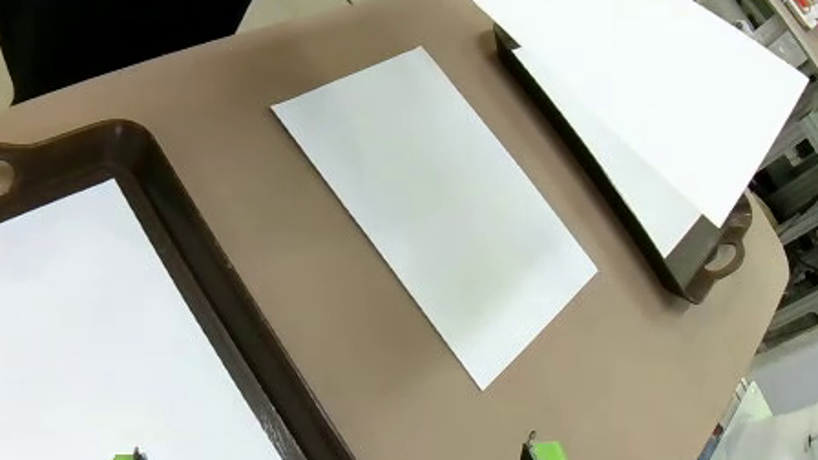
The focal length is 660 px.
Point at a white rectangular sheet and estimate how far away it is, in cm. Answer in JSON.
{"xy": [451, 212], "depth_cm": 58.2}
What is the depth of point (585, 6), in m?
0.395
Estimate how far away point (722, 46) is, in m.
0.385
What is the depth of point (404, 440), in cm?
47.1
